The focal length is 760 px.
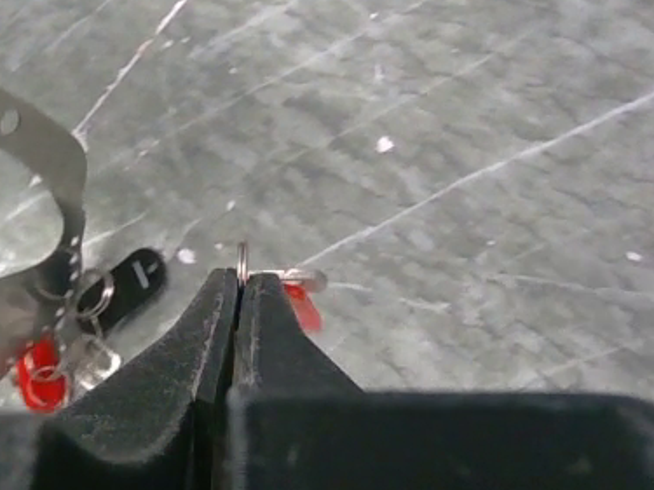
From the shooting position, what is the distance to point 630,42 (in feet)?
0.907

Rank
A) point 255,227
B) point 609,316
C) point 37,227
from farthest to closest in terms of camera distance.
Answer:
point 37,227 > point 255,227 > point 609,316

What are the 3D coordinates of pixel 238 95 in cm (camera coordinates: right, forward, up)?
(-3.8, 31.9, 6.4)

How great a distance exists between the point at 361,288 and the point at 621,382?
96 mm

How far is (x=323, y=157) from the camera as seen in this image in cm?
30.5

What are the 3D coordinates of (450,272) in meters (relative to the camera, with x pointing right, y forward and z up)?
(0.045, 0.286, -0.010)

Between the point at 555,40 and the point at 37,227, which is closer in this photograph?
the point at 555,40

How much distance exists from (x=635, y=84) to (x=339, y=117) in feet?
0.361

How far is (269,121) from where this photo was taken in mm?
314

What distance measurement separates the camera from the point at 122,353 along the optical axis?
0.322 metres

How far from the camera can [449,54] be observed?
29.5 centimetres

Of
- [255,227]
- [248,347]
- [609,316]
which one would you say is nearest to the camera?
[248,347]

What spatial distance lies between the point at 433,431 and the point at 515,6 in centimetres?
28.2

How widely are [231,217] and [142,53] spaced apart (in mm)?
90

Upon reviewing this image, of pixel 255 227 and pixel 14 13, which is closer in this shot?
pixel 255 227

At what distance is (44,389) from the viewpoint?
1.053 feet

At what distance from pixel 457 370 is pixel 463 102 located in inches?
3.97

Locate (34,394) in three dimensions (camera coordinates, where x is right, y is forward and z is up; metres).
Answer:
(-0.125, 0.320, -0.064)

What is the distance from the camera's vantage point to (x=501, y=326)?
280 mm

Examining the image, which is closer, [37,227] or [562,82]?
[562,82]

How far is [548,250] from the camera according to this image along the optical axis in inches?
10.92

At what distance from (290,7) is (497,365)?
167 mm

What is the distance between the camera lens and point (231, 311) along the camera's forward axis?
11.8 centimetres
